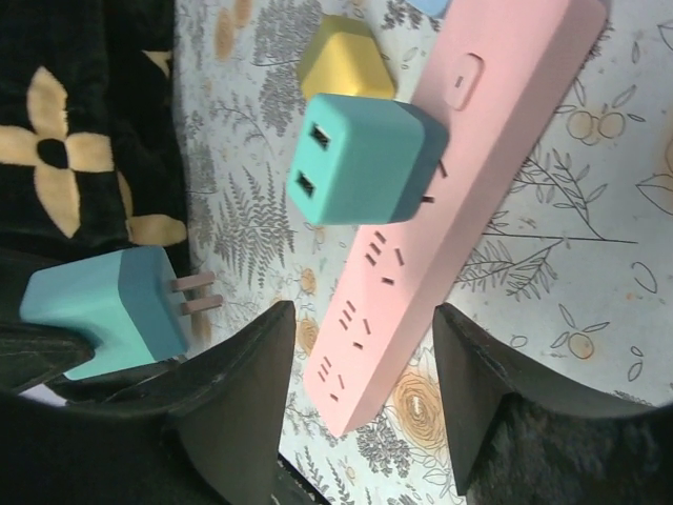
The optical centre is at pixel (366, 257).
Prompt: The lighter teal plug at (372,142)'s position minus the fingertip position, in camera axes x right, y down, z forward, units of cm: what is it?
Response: (0.3, -5.4, -0.8)

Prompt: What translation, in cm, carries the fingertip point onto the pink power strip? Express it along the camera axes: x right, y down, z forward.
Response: (4.6, -8.3, -1.0)

